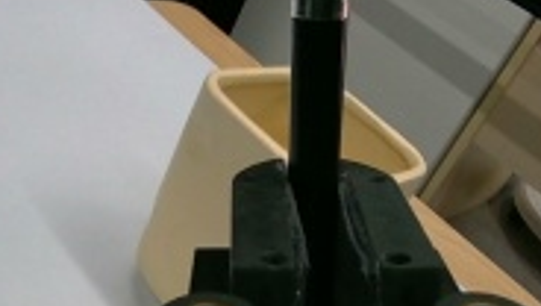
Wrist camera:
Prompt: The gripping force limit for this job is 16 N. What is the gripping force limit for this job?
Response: The gripping force limit is 16 N.

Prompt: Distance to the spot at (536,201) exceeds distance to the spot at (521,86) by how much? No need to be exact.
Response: 456 millimetres

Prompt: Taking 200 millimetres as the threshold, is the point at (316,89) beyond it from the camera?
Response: no

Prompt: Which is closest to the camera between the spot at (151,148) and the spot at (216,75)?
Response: the spot at (216,75)

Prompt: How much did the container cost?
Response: Can't tell from the photo.

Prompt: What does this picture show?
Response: A black gripper holds a dark, slender object upright in front of an open cream-coloured container, with a pale surface to the left.

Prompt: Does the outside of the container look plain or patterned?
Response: Plain, with no pattern.

